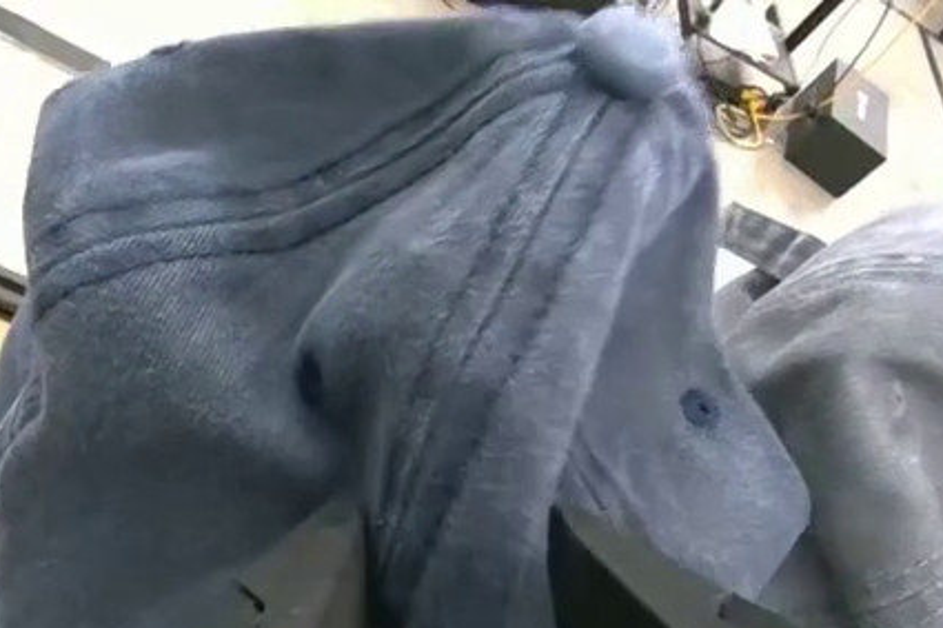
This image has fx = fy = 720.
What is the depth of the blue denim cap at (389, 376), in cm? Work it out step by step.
Physical size: about 14.1 cm
Opposite edges: (31, 289), (796, 476)
Size in pixels = sqrt((796 - 31)^2 + (476 - 289)^2) = 788 px
Distance from the camera = focal length * physical size / size in pixels = 720 * 14.1 / 788 = 12.9 cm
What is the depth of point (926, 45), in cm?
357.9
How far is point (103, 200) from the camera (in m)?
0.119
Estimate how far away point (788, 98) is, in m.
2.481
